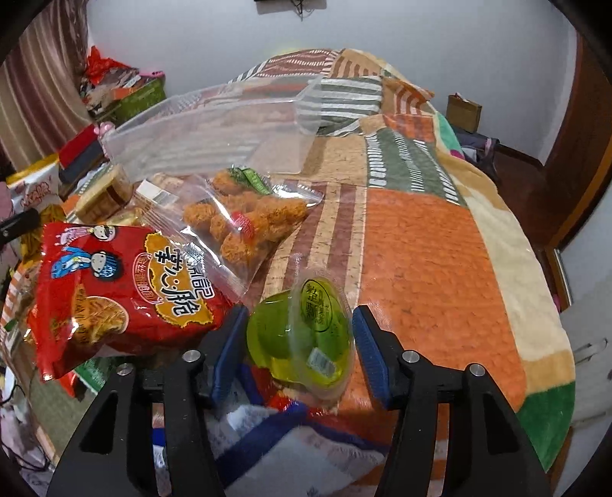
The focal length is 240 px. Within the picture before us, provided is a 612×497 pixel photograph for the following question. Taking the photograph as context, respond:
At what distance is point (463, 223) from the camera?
0.521ft

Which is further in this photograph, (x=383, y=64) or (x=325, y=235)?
(x=383, y=64)

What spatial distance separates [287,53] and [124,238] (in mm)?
695

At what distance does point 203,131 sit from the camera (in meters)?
0.185

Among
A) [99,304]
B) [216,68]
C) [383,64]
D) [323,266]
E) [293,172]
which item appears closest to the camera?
[99,304]

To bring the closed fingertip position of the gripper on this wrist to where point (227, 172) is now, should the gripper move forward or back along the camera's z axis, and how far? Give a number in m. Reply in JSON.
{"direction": "forward", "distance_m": 0.036}

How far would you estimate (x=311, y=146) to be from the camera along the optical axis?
9.38 inches

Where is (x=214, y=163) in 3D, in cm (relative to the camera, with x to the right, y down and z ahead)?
(-8.4, -9.0, 21.3)

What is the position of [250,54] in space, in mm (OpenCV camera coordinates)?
(-314, -1286, 1095)

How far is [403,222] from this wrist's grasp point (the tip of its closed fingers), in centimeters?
9.9

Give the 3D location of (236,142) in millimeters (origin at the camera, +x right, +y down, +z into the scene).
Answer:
(-56, -100, 191)

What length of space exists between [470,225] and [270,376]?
0.185m

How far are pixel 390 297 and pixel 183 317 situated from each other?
106mm

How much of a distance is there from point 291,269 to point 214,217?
5.6 cm

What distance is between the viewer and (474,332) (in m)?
0.101

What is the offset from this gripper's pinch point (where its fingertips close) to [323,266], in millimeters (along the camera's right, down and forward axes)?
(13, -29, 9)

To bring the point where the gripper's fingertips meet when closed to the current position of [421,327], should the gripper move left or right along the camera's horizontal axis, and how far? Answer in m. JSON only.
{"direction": "right", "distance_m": 0.064}

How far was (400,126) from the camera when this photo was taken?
25.2cm

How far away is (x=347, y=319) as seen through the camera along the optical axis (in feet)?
0.347

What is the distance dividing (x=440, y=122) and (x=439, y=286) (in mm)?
388

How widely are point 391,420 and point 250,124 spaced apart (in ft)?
0.734

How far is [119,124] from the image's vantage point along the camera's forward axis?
1.087 meters

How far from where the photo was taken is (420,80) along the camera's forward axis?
1.041 meters

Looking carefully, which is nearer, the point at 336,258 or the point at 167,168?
the point at 336,258

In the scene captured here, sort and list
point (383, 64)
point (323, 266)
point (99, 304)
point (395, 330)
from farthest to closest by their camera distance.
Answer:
point (383, 64) → point (323, 266) → point (395, 330) → point (99, 304)

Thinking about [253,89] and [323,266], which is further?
[253,89]

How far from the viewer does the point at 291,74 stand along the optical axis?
1.359 ft
